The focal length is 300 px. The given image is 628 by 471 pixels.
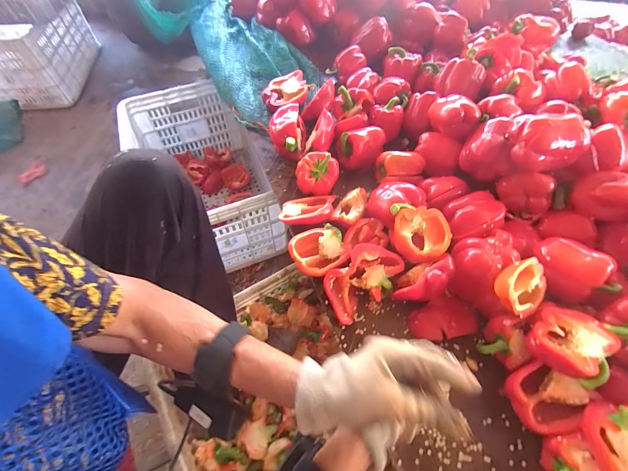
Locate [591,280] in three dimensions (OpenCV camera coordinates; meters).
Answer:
(0.371, 0.061, 0.421)

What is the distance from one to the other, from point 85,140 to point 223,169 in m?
0.65

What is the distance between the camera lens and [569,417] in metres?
0.40

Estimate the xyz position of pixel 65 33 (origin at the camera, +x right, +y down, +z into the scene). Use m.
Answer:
(-1.042, -0.848, 1.235)

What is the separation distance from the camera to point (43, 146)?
118.1cm

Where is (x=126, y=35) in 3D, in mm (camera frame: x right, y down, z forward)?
(-919, -983, 1456)

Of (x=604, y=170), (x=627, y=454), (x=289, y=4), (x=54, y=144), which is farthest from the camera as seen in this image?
(x=54, y=144)

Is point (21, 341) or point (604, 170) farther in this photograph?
point (604, 170)

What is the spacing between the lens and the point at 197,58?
1.40m

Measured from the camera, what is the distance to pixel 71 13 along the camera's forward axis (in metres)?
1.26

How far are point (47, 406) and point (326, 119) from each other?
56.9 centimetres

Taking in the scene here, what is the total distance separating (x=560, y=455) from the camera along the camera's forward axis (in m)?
0.37

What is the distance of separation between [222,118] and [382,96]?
56.3cm

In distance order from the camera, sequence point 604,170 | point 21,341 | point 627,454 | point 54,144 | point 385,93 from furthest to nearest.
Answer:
point 54,144 > point 385,93 > point 604,170 > point 627,454 > point 21,341

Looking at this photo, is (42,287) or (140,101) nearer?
(42,287)

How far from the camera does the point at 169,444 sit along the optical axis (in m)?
0.45

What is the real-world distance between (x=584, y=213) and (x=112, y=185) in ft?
2.28

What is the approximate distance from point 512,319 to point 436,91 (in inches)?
19.04

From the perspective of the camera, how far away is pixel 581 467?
36.4cm

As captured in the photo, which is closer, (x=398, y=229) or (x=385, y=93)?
(x=398, y=229)

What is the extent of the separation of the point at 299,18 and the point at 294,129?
41.6 cm

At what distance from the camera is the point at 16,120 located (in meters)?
1.15

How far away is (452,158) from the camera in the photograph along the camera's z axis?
23.33 inches
